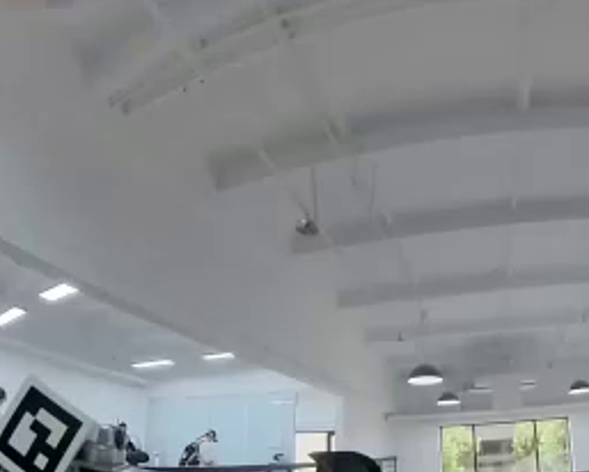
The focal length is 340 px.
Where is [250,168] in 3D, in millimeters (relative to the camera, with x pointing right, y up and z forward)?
(-418, 641, 3600)

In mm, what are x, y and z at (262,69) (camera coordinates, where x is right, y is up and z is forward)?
(-281, 1221, 2735)

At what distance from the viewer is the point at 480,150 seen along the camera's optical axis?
302.0cm

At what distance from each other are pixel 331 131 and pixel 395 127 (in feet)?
1.761

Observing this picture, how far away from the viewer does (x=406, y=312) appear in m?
5.494

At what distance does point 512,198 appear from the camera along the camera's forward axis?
10.996 feet

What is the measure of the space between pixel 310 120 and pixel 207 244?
7.113 ft

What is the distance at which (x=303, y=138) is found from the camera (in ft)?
10.684

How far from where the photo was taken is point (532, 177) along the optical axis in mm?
3084

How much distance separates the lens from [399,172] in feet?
11.435

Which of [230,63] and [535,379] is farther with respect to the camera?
[535,379]

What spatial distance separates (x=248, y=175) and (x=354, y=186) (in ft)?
3.399

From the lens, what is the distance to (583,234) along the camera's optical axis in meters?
3.461

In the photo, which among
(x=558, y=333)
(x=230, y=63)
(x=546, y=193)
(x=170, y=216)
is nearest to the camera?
(x=230, y=63)

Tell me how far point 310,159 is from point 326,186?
1.632ft

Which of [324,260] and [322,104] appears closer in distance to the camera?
[322,104]

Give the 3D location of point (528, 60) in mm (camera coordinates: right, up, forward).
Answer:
(1509, 1403, 2163)

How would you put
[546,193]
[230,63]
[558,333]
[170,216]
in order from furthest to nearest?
[558,333] → [170,216] → [546,193] → [230,63]

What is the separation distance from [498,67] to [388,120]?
977 millimetres

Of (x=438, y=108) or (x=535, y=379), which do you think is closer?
(x=438, y=108)

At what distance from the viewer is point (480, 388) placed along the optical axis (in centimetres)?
604.9

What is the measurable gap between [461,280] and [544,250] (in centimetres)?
132.2

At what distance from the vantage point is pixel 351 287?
536.2 cm
